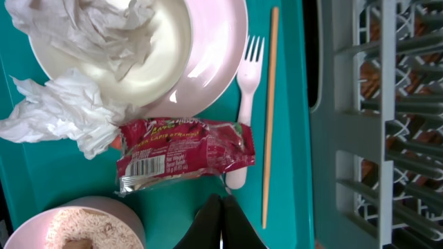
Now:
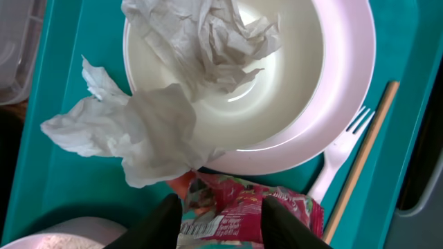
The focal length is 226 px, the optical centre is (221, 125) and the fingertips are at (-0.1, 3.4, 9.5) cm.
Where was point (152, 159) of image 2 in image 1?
[83, 128]
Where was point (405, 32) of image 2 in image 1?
out of view
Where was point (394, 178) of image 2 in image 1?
[300, 85]
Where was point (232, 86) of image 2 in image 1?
[133, 57]
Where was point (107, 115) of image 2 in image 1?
[36, 108]
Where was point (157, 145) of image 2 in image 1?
[79, 115]
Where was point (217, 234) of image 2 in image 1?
[168, 171]
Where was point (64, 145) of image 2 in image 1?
[13, 139]
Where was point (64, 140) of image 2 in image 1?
[10, 135]
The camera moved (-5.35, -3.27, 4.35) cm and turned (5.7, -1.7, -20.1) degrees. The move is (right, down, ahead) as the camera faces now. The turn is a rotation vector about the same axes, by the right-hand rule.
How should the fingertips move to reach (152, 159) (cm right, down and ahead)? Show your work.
Same point in image 1: (83, 128)
Lens distortion: small
Corrected for the turn = (83, 128) rotated by (-5.7, 1.7, 20.1) degrees = (96, 104)
Disparity in x = 96 - 152 = -56 px
Pixels from centre = 96 - 221 = -125 px
Depth = (focal length * move right - pixels from centre * move ahead) / disparity = (226 * (-5.35) - (-125) * 4.35) / (-56) = (-1209.1 - (-543.75)) / (-56) = -665.35 / (-56) = 11.9 cm
Right of the camera = (x - centre x) * depth / focal length = (152 - 221) * 11.9 / 226 = -3.6 cm
Down from the camera = (y - centre y) * depth / focal length = (159 - 125) * 11.9 / 226 = 1.8 cm
Offset = (right, down, depth) - fingertips = (-3.6, 1.8, 11.9) - (-0.1, 3.4, 9.5) = (-3.5, -1.6, 2.4) cm
If I closed now, would that point be between the fingertips? no
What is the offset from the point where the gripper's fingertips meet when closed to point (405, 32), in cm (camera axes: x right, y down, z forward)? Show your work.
Same point in image 1: out of view, so can't triangulate
Depth ~ 18.9 cm
Right of the camera ~ 15.6 cm
Down from the camera ~ -7.9 cm
Offset = (right, down, depth) - fingertips = (15.6, -7.9, 18.9) - (-0.1, 3.4, 9.5) = (15.7, -11.3, 9.4) cm
If I closed now, would that point be between the fingertips? no
